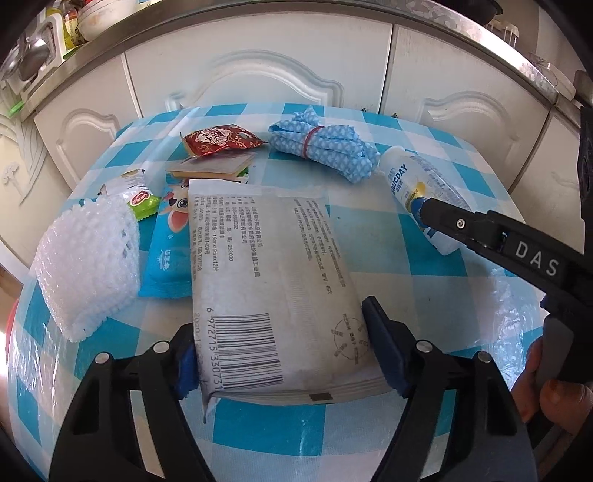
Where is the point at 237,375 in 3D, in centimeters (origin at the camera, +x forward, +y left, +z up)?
(7.4, 2.1, -5.1)

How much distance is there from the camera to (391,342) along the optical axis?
0.08 metres

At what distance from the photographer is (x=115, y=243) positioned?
9.8cm

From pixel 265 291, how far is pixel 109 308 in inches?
3.85

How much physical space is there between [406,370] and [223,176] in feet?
0.55

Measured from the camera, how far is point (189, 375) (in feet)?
0.22

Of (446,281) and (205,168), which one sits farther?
(205,168)

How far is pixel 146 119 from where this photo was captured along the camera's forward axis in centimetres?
29.3

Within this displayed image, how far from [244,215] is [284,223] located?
0.078 ft

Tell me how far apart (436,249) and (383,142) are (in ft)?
0.50

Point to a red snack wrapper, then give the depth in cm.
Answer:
(219, 139), 18.6 cm

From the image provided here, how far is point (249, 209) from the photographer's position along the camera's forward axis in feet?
0.44

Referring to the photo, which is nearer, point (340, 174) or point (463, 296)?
point (463, 296)

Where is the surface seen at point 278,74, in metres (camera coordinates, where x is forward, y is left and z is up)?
(0.264, 0.021, 0.243)

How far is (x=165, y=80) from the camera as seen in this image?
0.828 feet

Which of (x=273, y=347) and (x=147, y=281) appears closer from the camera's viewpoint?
(x=273, y=347)

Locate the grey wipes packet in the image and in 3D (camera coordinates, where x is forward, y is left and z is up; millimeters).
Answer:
[270, 281], at (104, 11, -18)

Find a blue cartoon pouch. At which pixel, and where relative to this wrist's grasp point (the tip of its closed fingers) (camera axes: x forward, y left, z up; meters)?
(166, 255), offset (-0.006, 0.077, 0.026)

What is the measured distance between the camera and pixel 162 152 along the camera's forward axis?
22.1 cm

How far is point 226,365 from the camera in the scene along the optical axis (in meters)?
0.08

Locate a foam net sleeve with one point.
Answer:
[88,259]

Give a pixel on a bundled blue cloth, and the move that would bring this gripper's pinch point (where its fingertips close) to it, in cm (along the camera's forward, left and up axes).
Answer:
[322, 148], offset (4.2, -2.4, 11.1)
